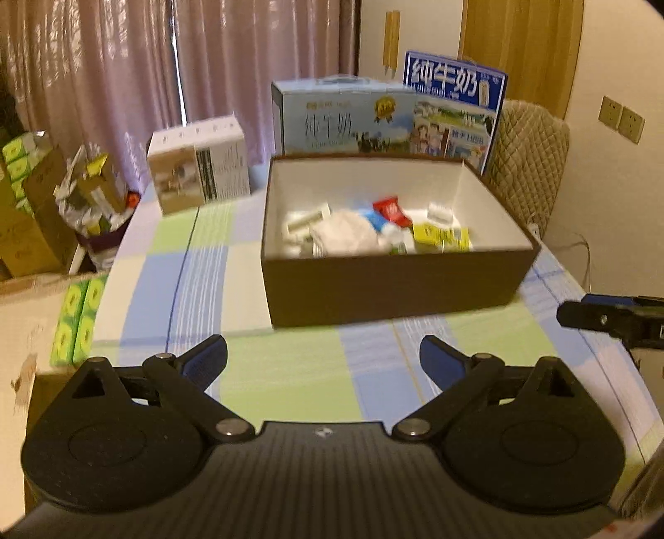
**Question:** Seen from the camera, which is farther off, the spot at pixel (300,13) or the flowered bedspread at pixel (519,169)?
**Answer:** Not visible.

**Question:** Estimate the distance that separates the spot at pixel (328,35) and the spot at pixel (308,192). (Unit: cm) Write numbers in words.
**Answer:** One hundred ten centimetres.

